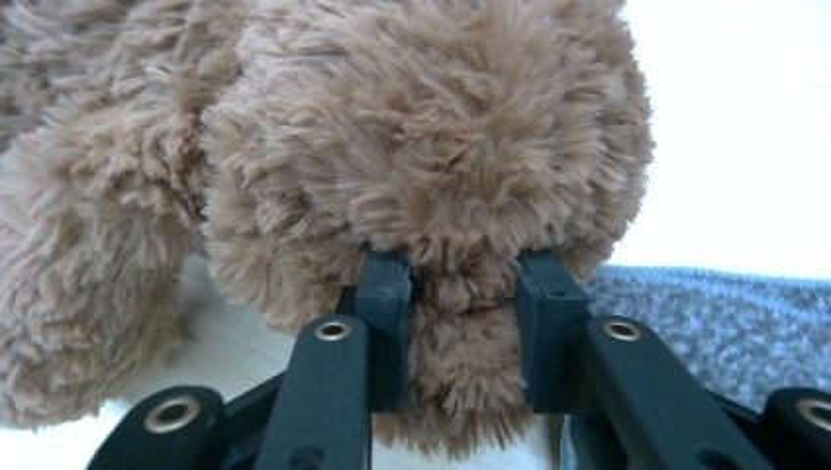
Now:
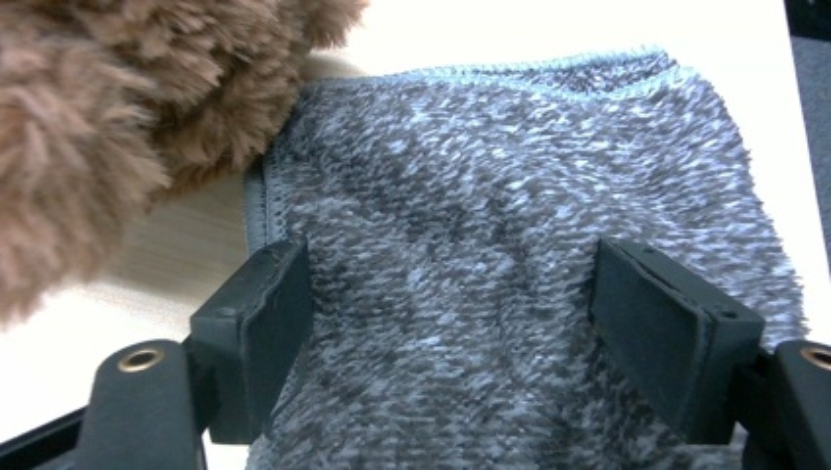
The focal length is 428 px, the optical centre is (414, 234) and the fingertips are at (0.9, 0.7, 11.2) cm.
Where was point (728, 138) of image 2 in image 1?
out of view
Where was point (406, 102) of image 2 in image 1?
[680, 308]
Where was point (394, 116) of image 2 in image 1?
[674, 320]
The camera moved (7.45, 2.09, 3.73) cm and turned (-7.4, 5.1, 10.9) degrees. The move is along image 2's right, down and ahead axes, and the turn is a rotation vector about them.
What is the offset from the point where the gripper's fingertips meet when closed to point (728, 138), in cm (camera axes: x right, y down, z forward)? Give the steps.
In image 1: out of view, so can't triangulate
Estimated depth ≈ 10.4 cm
Right of the camera = (x - centre x) · depth / focal length = (728 - 414) · 10.4 / 428 = 7.6 cm
Down from the camera = (y - centre y) · depth / focal length = (138 - 234) · 10.4 / 428 = -2.3 cm
From the fingertips = (right, down, depth) - fingertips = (7.6, -2.3, 10.4) - (0.9, 0.7, 11.2) = (6.7, -3.0, -0.8) cm
Would closing now pinch that exact spot? no
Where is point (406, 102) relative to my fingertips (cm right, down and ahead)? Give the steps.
In image 1: (680, 308)
Lens distortion: small
With the camera's turn undone = (680, 308) rotated by (7.4, -5.1, -10.9) degrees = (632, 205)
Disparity in x = 632 - 406 = 226 px
Pixels from centre = 632 - 414 = 218 px
Depth = (focal length · move right - pixels from centre · move ahead) / disparity = (428 · 7.45 - 218 · 3.73) / 226 = (3188.6 - 813.14) / 226 = 2375.46 / 226 = 10.5 cm
Right of the camera = (x - centre x) · depth / focal length = (406 - 414) · 10.5 / 428 = -0.2 cm
Down from the camera = (y - centre y) · depth / focal length = (102 - 234) · 10.5 / 428 = -3.2 cm
From the fingertips = (right, down, depth) - fingertips = (-0.2, -3.2, 10.5) - (0.9, 0.7, 11.2) = (-1.1, -3.9, -0.7) cm
Would closing now pinch that exact spot? no
